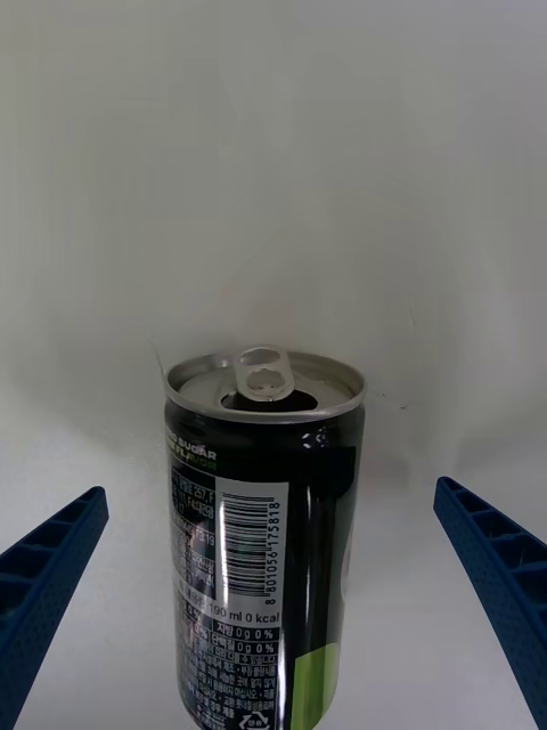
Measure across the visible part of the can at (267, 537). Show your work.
Physical size ~ 4.7 cm
Endpoints: (171, 537), (351, 537)
Size in pixels = 351 - 171 = 180 px
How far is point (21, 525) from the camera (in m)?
0.176
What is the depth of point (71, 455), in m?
0.162
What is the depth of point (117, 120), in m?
0.127
